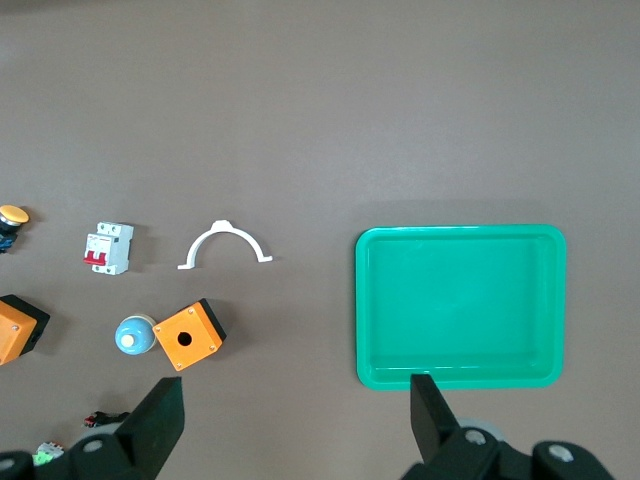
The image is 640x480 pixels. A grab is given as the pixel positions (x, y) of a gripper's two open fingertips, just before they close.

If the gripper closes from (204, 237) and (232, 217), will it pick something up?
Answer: No

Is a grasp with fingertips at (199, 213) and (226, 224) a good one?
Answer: No

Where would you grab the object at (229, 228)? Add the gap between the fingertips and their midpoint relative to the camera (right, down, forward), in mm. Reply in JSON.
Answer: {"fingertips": [[222, 214], [224, 239]], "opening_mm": 40, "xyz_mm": [-160, -24, 628]}

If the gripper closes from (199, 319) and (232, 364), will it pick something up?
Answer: No

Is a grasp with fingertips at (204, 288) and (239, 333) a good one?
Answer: No

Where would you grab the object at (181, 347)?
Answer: [[192, 299], [225, 345]]

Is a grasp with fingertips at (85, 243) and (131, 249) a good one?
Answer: Yes

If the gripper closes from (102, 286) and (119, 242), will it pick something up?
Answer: No

